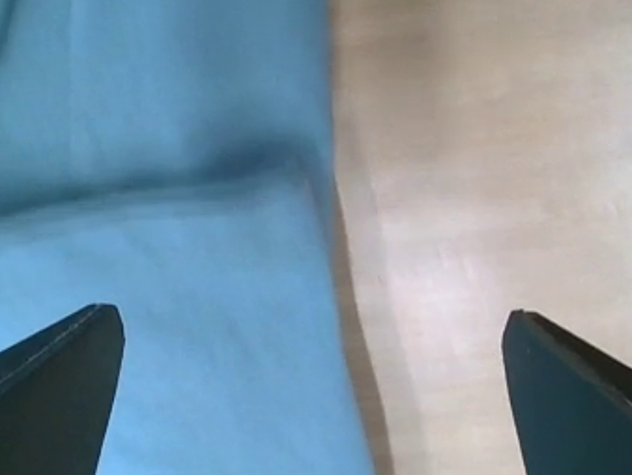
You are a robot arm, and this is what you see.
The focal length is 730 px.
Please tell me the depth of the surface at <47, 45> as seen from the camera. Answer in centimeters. Around 23.5 centimeters.
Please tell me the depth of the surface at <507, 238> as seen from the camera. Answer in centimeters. Around 23.3 centimeters.
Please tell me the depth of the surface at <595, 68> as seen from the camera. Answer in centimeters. Around 20.9 centimeters.
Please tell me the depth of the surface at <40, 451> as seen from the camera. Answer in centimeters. Around 10.6 centimeters.
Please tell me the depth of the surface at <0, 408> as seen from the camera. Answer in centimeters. Around 9.3 centimeters.
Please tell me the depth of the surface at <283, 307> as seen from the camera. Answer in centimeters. Around 23.9 centimeters.
